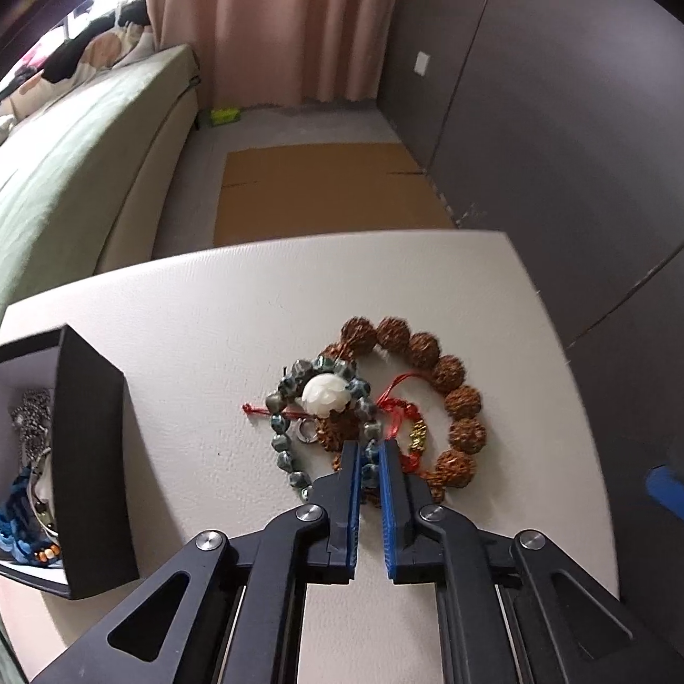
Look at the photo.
### what is distance of the white bead near x=325, y=393 to the camera
(Unit: millimetres)
127 millimeters

### what is distance of the cardboard sheet to the camera
(Unit: millimetres)
833 millimeters

### What's the minimum gripper opening that fits around the white bead near x=325, y=393 in millimetres?
20 millimeters

